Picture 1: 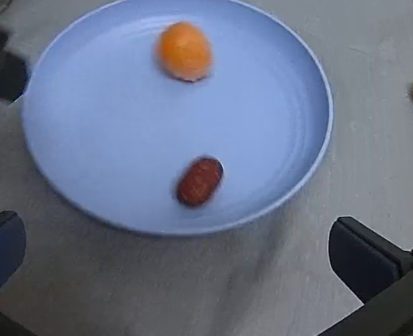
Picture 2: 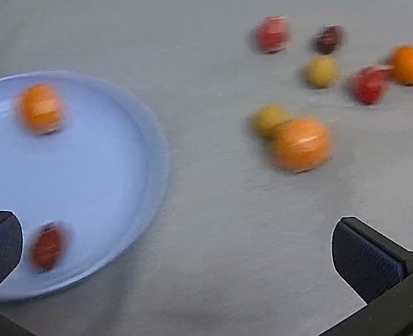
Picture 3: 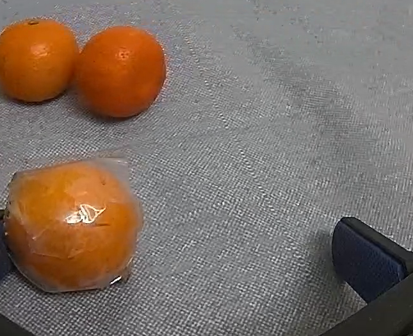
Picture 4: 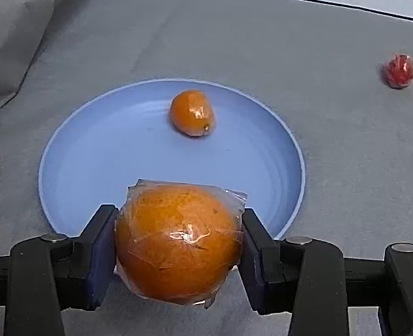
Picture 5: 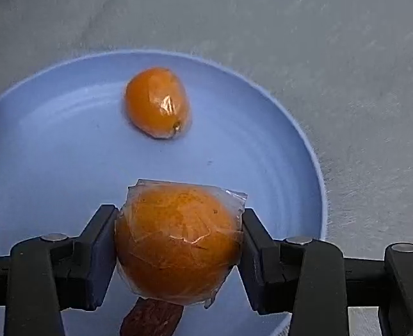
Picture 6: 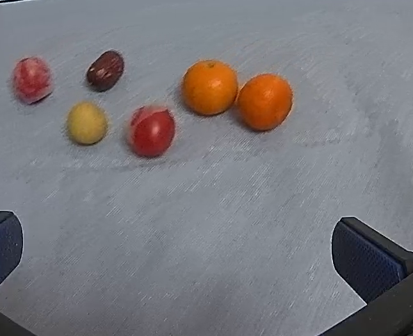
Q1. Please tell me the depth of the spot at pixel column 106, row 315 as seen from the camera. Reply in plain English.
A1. Depth: 0.239 metres.

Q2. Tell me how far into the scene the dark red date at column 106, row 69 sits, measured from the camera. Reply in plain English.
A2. 0.330 metres.

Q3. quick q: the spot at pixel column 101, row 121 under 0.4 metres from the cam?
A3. yes

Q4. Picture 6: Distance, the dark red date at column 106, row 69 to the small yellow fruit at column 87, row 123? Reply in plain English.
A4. Around 0.051 metres.

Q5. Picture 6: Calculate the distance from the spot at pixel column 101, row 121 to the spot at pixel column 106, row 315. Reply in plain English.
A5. I get 0.127 metres.

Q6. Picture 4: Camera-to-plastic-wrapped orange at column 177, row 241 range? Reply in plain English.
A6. Estimated at 0.122 metres.

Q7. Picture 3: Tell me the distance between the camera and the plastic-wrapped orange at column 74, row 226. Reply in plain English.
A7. About 0.116 metres.

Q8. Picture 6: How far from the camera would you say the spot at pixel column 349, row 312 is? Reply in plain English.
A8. It's about 0.236 metres away.

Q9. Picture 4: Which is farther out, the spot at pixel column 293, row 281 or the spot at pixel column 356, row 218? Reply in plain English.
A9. The spot at pixel column 356, row 218 is further away.

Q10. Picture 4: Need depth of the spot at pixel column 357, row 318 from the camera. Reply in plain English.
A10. Somewhere near 0.291 metres.

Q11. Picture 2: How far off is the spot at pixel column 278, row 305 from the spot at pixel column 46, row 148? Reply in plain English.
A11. I'd say 0.203 metres.

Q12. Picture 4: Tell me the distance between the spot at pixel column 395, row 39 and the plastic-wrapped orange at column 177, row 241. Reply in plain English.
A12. Roughly 0.477 metres.

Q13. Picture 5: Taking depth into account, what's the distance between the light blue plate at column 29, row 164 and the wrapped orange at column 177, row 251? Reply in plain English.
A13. roughly 0.169 metres

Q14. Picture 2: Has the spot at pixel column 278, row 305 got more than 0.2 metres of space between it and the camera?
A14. yes

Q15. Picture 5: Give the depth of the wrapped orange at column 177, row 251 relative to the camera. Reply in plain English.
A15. Roughly 0.121 metres.

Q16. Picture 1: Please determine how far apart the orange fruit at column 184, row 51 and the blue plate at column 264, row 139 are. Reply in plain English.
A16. Looks like 0.080 metres.

